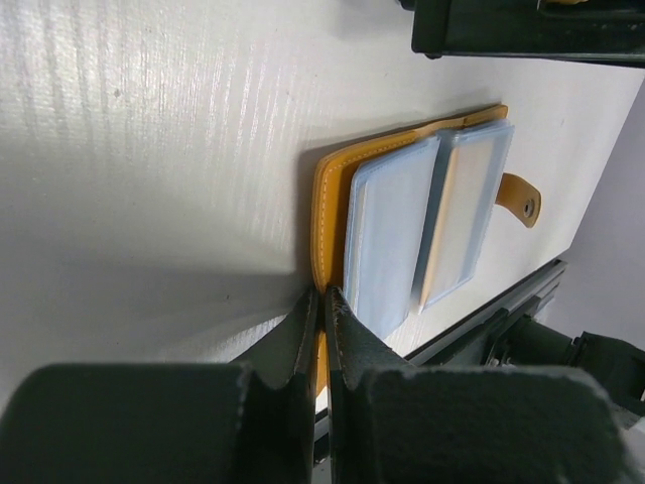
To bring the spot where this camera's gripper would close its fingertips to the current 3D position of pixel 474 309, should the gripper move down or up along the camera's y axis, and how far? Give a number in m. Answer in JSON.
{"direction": "down", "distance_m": 0.036}

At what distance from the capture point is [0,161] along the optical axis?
2.70 inches

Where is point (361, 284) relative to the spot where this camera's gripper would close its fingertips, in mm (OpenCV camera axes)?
(18, -2, 12)

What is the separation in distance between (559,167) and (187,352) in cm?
36.2

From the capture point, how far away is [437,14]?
97 millimetres

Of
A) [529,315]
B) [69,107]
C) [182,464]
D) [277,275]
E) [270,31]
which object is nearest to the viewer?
[182,464]

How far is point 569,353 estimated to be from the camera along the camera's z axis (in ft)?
1.393

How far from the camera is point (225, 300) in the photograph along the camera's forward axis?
4.84 inches

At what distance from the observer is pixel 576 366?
1.354 feet

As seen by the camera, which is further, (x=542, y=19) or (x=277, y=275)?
(x=277, y=275)

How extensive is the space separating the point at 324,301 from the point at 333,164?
44mm

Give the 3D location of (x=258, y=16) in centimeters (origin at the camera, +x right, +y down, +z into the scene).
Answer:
(-1.5, -5.5, 9.2)

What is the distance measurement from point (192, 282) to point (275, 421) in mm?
73

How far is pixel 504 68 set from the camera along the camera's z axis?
19.1 centimetres

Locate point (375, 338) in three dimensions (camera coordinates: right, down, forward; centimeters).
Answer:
(1.3, 2.1, 9.2)

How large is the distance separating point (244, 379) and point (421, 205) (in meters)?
0.155

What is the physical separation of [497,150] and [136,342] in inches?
7.28

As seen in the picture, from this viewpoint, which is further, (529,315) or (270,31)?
(529,315)

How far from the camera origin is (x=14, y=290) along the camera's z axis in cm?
7.9

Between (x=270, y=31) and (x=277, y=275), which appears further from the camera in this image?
(x=277, y=275)

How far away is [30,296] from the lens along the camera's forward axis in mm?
82

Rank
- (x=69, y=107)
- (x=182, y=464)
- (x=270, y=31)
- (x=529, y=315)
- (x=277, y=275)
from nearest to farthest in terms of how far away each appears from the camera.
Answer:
(x=182, y=464) < (x=69, y=107) < (x=270, y=31) < (x=277, y=275) < (x=529, y=315)

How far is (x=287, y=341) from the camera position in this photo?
0.091 metres

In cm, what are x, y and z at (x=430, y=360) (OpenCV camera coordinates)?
(8.3, 8.6, 29.6)

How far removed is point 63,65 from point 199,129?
0.098 feet

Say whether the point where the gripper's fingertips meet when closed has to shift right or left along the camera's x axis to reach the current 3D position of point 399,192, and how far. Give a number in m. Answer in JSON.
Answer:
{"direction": "right", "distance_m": 0.033}

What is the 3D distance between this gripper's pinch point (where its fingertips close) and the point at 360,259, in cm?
2.1
